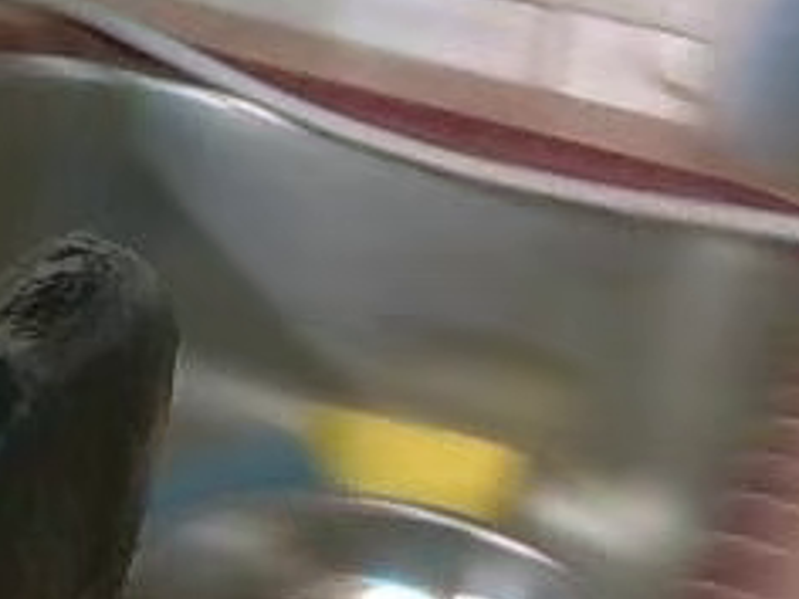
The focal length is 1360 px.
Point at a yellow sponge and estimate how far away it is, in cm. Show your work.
Location: (404, 461)
Endpoints: (308, 440), (520, 487)
Size in the image = √((520 - 308)² + (487 - 440)²) = 217 px
True size ≈ 8.3 cm
Distance = focal length × true size / size in the image = 1360 × 8.3 / 217 = 52.0 cm
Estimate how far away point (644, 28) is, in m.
0.55
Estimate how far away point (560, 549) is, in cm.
49.8
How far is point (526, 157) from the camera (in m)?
0.49
